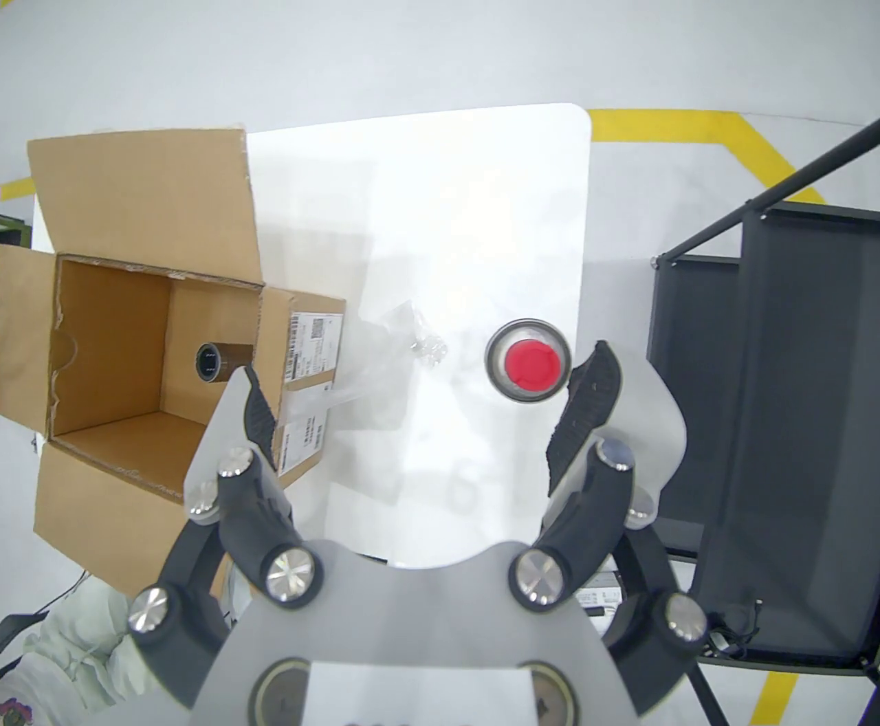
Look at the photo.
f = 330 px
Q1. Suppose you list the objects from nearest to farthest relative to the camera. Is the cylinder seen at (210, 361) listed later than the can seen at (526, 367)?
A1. yes

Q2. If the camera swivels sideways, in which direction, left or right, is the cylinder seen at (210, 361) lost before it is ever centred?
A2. right

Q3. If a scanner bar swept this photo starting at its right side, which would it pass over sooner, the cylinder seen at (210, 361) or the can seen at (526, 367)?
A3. the can

